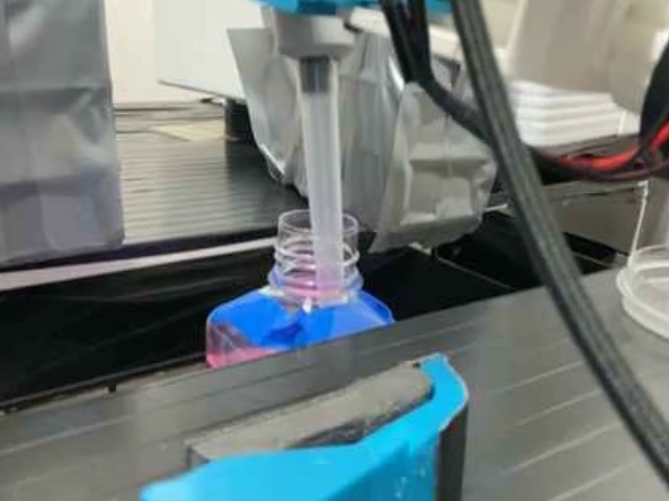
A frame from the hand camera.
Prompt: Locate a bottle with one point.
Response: x=300, y=319

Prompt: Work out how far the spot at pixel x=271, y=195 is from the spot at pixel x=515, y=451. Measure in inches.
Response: 11.5

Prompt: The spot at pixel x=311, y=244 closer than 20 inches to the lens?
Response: Yes

